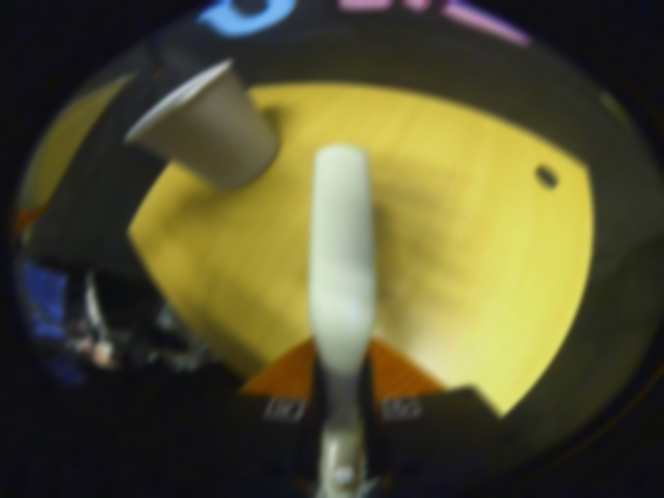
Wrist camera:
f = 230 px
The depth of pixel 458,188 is 8.3in.
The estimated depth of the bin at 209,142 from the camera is 8.1in.
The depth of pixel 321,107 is 12.2in.
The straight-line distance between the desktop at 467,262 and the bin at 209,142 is 12.8in.
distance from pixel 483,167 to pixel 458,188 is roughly 2.2in
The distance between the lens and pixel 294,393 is 3.2in.
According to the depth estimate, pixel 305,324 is 9.0in from the camera.
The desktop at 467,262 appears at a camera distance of 7.7in.
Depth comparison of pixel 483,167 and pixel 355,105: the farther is pixel 355,105.
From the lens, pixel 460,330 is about 7.3in away.
